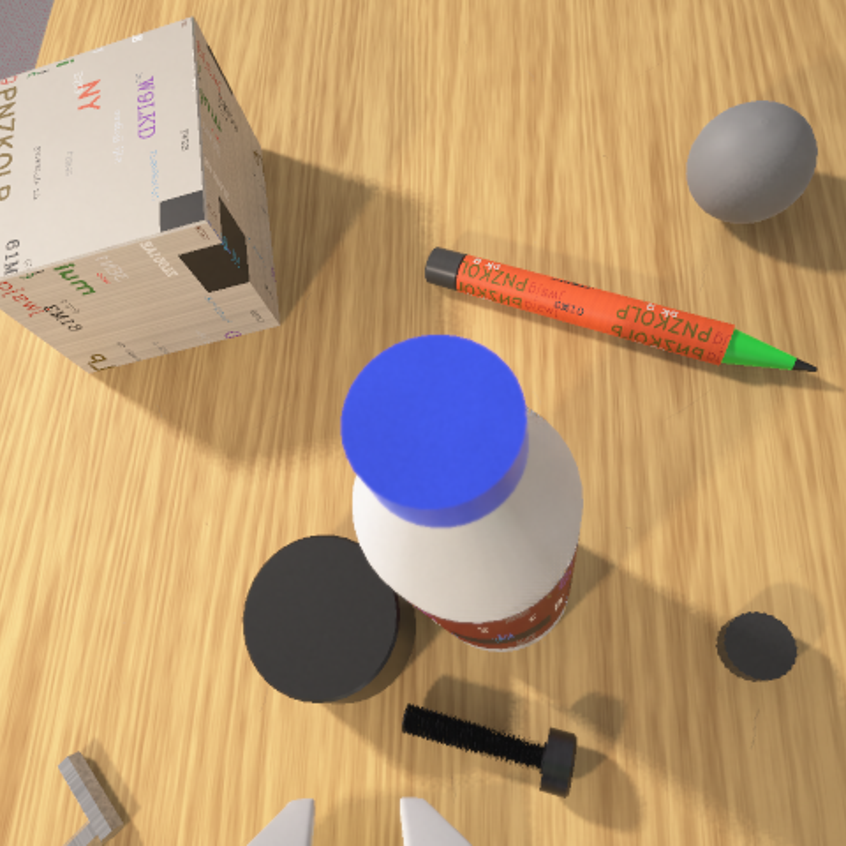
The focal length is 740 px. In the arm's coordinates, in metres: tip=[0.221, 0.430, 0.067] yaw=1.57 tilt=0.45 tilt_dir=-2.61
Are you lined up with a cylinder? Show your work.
Cylinder: pixel (326, 623)
Where the gripper would land: (449, 760)
Gap right in the picture ≈ -0.033 m
Gap up in the picture ≈ 0.042 m
Picture right, in the arm's axes = (cos(yaw), sin(yaw)) = (cos(1.57), sin(1.57)) = (0.001, 1.000)
Picture up, in the arm's axes = (-sin(yaw), cos(yaw)) = (-1.000, 0.001)
Move = gap right × picture right + gap up × picture up = -0.033 × (0.001, 1.000) + 0.042 × (-1.000, 0.001) = (-0.042, -0.033) m
New position = tip + move = (0.221, 0.430) + (-0.042, -0.033) = (0.179, 0.397) m
Distance to move = √((-0.042)² + (-0.033)²) = 0.053 m
Lined up (within 0.02 m)? 0.053 ≥ 0.02, so no
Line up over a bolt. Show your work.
Bolt: pixel (483, 742)
Where the gripper would land: (449, 760)
Gap right in the picture ≈ 0.013 m
Gap up in the picture ≈ 0.006 m
Picture right, in the arm's axes = (cos(yaw), sin(yaw)) = (cos(1.57), sin(1.57)) = (0.001, 1.000)
Picture up, in the arm's axes = (-sin(yaw), cos(yaw)) = (-1.000, 0.001)
Move = gap right × picture right + gap up × picture up = 0.013 × (0.001, 1.000) + 0.006 × (-1.000, 0.001) = (-0.006, 0.013) m
New position = tip + move = (0.221, 0.430) + (-0.006, 0.013) = (0.215, 0.443) m
Distance to move = √((-0.006)² + 0.013²) = 0.014 m
Lined up already (within 0.02 m)? 0.014 < 0.02, so yes
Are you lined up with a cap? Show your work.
Cap: pixel (756, 647)
Where the gripper would land: (449, 760)
Gap right in the picture ≈ 0.098 m
Gap up in the picture ≈ 0.032 m
Picture right, in the arm's axes = (cos(yaw), sin(yaw)) = (cos(1.57), sin(1.57)) = (0.001, 1.000)
Picture up, in the arm's axes = (-sin(yaw), cos(yaw)) = (-1.000, 0.001)
Move = gap right × picture right + gap up × picture up = 0.098 × (0.001, 1.000) + 0.032 × (-1.000, 0.001) = (-0.032, 0.098) m
New position = tip + move = (0.221, 0.430) + (-0.032, 0.098) = (0.189, 0.528) m
Distance to move = √((-0.032)² + 0.098²) = 0.103 m
Lined up (within 0.02 m)? 0.103 ≥ 0.02, so no
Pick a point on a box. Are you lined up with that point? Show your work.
Box: pixel (126, 203)
Where the gripper would land: (449, 760)
Gap right in the picture ≈ -0.096 m
Gap up in the picture ≈ 0.187 m
Picture right, in the arm's axes = (cos(yaw), sin(yaw)) = (cos(1.57), sin(1.57)) = (0.001, 1.000)
Picture up, in the arm's axes = (-sin(yaw), cos(yaw)) = (-1.000, 0.001)
Move = gap right × picture right + gap up × picture up = -0.096 × (0.001, 1.000) + 0.187 × (-1.000, 0.001) = (-0.187, -0.096) m
New position = tip + move = (0.221, 0.430) + (-0.187, -0.096) = (0.034, 0.334) m
Distance to move = √((-0.187)² + (-0.096)²) = 0.210 m
Lined up (within 0.02 m)? 0.210 ≥ 0.02, so no
